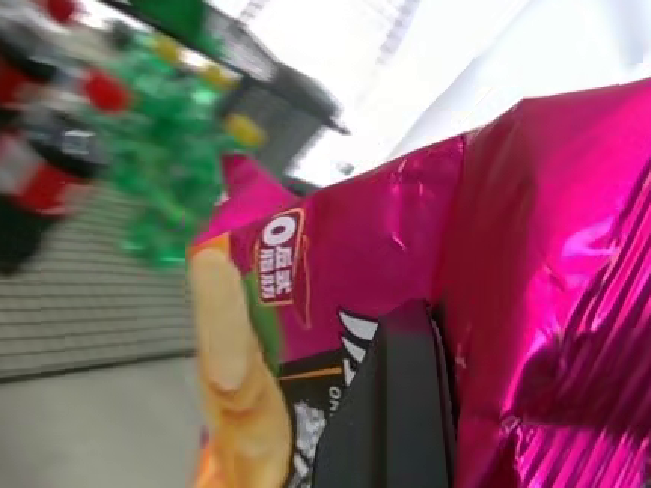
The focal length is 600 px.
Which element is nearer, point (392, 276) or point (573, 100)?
point (573, 100)

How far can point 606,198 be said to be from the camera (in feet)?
0.21

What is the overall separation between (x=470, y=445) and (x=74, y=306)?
42.3cm

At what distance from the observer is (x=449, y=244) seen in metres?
0.10

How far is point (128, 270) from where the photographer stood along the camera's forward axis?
1.703 feet

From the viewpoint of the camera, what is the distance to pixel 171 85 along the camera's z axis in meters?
0.57

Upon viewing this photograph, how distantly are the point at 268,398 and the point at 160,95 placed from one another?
46.8 centimetres

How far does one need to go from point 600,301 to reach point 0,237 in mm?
406

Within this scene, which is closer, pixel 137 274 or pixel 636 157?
pixel 636 157

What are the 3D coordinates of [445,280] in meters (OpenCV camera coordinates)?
(0.019, 0.006, 0.092)

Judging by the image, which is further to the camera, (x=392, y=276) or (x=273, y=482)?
(x=273, y=482)

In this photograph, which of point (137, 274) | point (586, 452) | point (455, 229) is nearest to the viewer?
point (586, 452)

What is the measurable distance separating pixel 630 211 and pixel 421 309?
37mm

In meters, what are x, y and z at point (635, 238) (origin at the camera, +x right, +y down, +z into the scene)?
(0.033, -0.001, 0.061)

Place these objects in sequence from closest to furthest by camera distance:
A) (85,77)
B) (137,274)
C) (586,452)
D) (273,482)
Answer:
(586,452) < (273,482) < (85,77) < (137,274)

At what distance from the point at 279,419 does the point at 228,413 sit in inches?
1.00

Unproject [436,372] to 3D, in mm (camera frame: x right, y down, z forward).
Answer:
(14, 16, 73)

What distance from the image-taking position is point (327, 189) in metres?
0.13

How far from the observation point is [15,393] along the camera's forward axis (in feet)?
1.14

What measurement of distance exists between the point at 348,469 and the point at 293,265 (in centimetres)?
7.5

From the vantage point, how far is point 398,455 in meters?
0.06

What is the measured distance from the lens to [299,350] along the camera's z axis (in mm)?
137

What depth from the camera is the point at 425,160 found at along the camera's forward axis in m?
0.11
